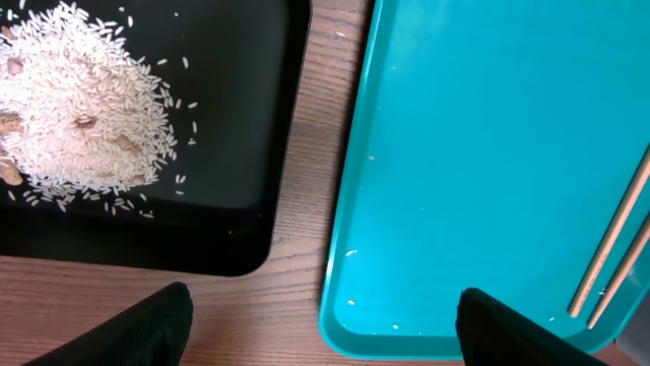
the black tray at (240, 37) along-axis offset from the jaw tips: 0.144 meters
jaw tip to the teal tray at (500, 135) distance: 0.206 meters
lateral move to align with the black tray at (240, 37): 0.051 meters left
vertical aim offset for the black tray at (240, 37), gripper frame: 0.064 meters up
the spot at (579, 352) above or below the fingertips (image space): below
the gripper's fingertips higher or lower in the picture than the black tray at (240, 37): lower
